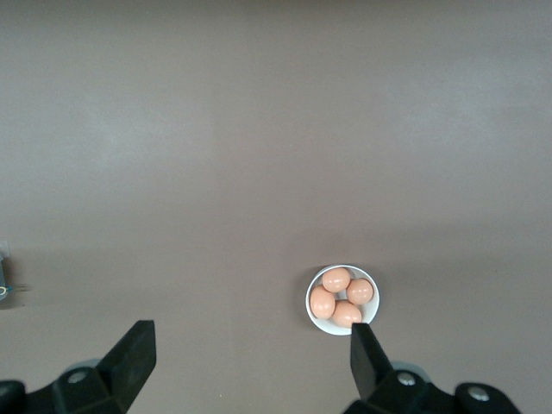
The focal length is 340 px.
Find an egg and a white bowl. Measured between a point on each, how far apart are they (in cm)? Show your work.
Egg: at (323, 301), depth ~ 53.6 cm
White bowl: at (368, 310), depth ~ 54.5 cm
Gap in the image plane ~ 7.8 cm
Depth gap = 54.5 - 53.6 = 0.9 cm
Distance = sqrt(gap in the image plane**2 + depth gap**2) = sqrt(7.8**2 + 0.9**2) = 7.9 cm
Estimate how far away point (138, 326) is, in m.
0.141
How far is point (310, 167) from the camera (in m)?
0.554
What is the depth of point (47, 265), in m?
0.583
